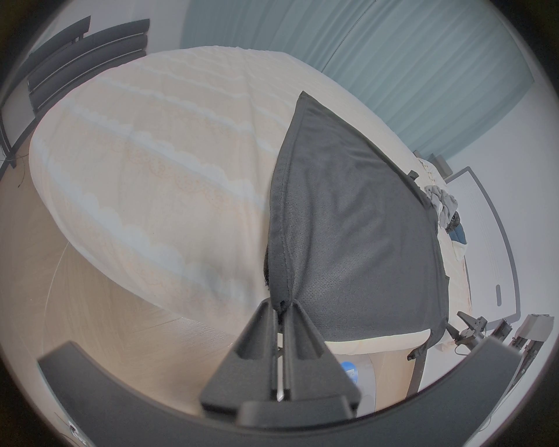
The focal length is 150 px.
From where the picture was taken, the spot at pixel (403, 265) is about 0.192 meters away.
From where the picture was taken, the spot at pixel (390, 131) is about 0.808 meters away.
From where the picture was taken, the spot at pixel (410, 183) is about 0.347 meters away.
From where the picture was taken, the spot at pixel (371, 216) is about 0.195 meters away.
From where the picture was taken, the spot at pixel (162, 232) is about 0.091 meters away.
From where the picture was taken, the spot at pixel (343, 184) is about 0.195 meters away.
